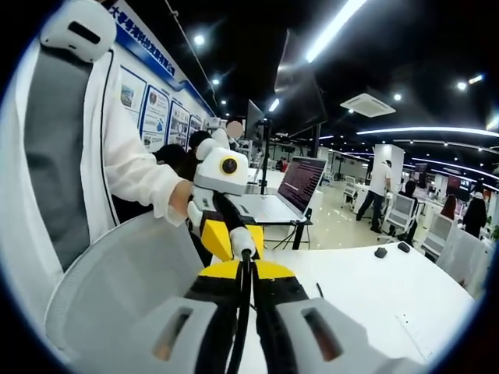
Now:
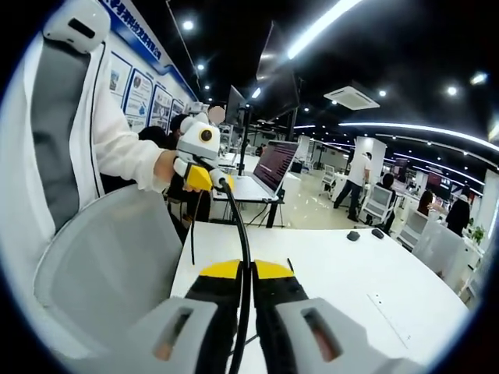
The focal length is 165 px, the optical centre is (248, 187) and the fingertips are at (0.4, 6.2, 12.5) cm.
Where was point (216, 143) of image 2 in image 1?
[241, 175]
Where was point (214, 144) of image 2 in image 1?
[238, 176]
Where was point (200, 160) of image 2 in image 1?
[223, 199]
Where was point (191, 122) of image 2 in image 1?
[210, 147]
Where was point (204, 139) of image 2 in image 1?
[227, 170]
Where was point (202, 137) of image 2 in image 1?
[223, 168]
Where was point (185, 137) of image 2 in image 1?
[203, 167]
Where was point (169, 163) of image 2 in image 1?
[185, 199]
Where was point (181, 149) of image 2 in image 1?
[198, 186]
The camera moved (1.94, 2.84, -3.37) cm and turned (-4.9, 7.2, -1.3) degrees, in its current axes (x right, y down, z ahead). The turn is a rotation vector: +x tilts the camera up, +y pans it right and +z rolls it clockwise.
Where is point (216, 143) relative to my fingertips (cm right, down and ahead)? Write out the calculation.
In image 1: (241, 175)
Lens distortion: too large to triangulate
Depth by eye ≈ 30.0 cm
Right of the camera ≈ -6.2 cm
Down from the camera ≈ -8.4 cm
Offset = (right, down, depth) - fingertips = (-6.2, -8.4, 30.0) - (0.4, 6.2, 12.5) = (-6.6, -14.6, 17.5) cm
Between the fingers? no
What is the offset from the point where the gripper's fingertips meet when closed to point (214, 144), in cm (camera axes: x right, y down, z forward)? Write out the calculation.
In image 1: (238, 176)
Lens distortion: too large to triangulate
Depth by eye ≈ 29.8 cm
Right of the camera ≈ -6.6 cm
Down from the camera ≈ -8.2 cm
Offset = (right, down, depth) - fingertips = (-6.6, -8.2, 29.8) - (0.4, 6.2, 12.5) = (-7.0, -14.4, 17.3) cm
Between the fingers? no
